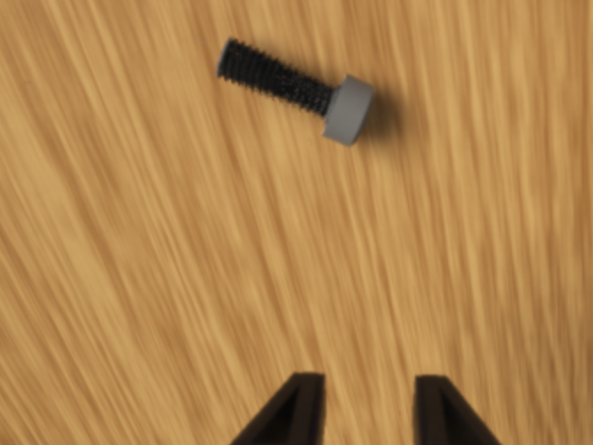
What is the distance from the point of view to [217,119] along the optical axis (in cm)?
15.9

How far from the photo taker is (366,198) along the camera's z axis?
16.3cm

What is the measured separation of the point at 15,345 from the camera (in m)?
0.198

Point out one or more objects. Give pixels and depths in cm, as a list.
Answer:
- bolt (300, 90): 14.2 cm

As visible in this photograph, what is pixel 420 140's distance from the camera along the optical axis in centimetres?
15.4

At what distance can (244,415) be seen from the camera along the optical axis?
200 mm

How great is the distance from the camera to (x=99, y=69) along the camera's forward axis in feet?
0.519

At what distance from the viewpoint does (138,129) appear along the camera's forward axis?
0.536ft
